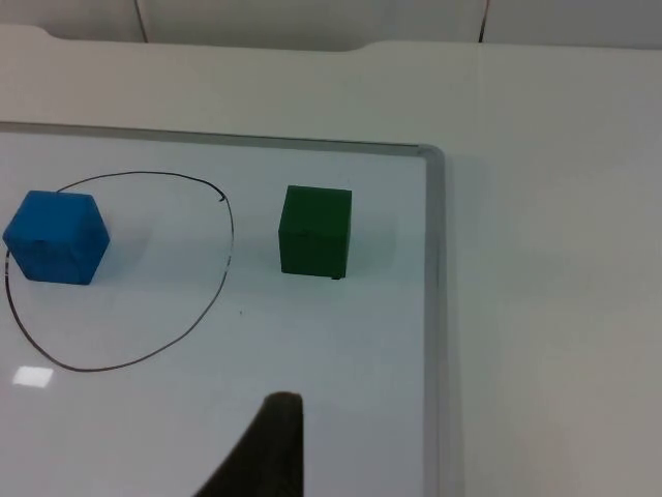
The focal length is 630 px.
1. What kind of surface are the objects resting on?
A white board with a grey frame
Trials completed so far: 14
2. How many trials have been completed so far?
14 trials
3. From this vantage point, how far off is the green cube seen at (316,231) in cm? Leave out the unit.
44.9
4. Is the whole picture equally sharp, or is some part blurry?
The dark shape at the bottom edge is blurry, while the rest is fairly clear.
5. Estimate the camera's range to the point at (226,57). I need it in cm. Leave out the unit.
70.7
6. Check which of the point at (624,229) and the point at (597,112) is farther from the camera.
point at (597,112)
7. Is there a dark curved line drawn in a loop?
Yes, there is.
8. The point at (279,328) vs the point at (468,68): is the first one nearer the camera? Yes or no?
Yes
